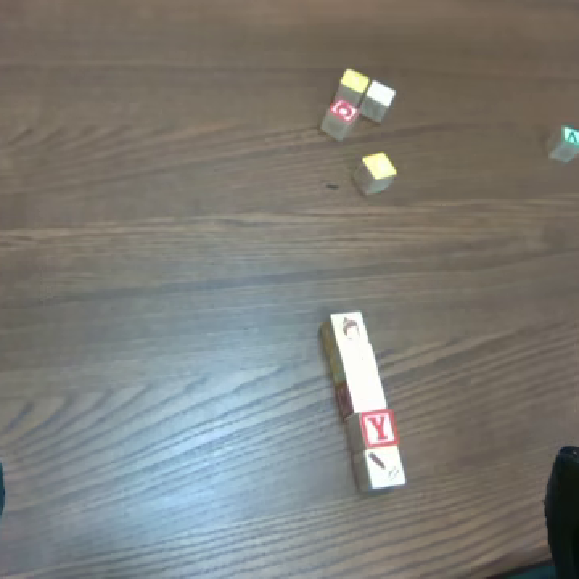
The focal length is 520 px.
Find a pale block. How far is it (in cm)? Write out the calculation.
Position in the image: (378, 467)
Edge pixels: (354, 474), (401, 464)
Span in pixels = √((401 − 354)² + (474 − 464)²) = 48 px
Real span ≈ 4.0 cm
Depth = focal length × real span / span in pixels = 520 × 4.0 / 48 = 43.3 cm
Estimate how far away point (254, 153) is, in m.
0.570
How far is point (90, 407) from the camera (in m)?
0.418
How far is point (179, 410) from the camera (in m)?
0.433
